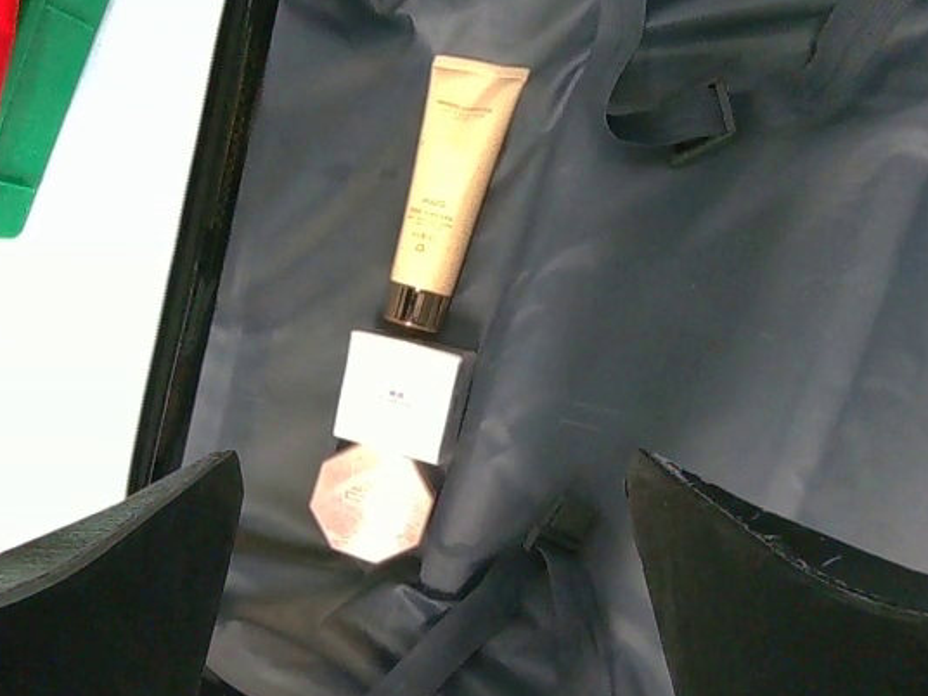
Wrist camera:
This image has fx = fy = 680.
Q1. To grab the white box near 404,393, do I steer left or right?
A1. For the white box near 404,393, it's left.

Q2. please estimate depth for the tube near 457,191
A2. The tube near 457,191 sits about 35.3 cm away.

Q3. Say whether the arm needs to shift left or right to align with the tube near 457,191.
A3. It's right for the tube near 457,191.

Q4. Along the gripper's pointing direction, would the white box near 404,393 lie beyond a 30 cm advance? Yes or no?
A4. No.

